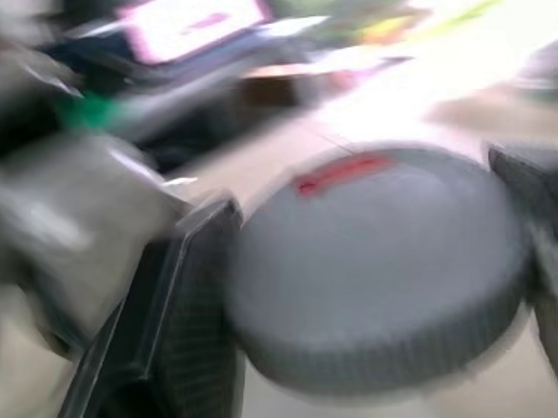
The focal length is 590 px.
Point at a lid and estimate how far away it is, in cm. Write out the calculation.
Location: (379, 261)
Endpoints: (233, 323), (520, 221)
Span in the image = √((520 − 233)² + (323 − 221)²) = 305 px
Physical span ≈ 4.3 cm
Depth = focal length × physical span ÷ span in the image = 590 × 4.3 ÷ 305 = 8.3 cm
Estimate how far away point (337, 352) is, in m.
0.074
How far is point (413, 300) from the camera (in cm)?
7.6
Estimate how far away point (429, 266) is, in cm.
7.9
